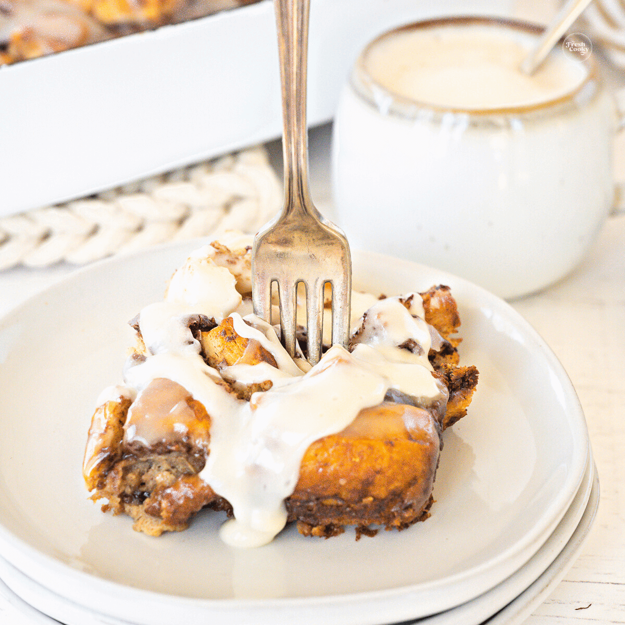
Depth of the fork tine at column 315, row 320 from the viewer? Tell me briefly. 284 millimeters or so.
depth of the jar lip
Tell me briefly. 330 millimeters or so.
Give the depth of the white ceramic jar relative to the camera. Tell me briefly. About 331 millimeters.
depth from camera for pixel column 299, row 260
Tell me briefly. Around 285 millimeters.
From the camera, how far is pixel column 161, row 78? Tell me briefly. Somewhere near 378 millimeters.
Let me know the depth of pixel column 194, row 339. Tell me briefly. About 275 millimeters from the camera.
